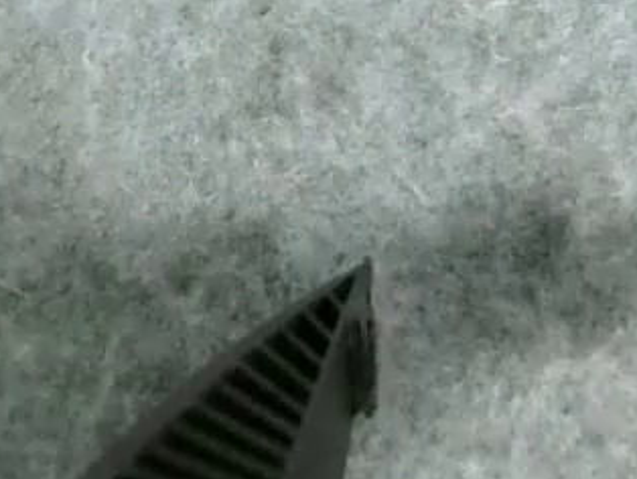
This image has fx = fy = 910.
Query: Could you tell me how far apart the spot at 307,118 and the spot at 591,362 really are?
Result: around 63 mm
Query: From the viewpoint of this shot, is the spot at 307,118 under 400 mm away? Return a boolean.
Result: true
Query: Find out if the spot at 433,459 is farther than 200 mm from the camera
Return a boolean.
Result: false
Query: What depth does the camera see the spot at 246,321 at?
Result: around 157 mm
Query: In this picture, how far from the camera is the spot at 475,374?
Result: around 149 mm
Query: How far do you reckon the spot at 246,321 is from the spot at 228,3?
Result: around 56 mm
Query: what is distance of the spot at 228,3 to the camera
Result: around 164 mm
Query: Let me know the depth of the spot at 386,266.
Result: around 153 mm
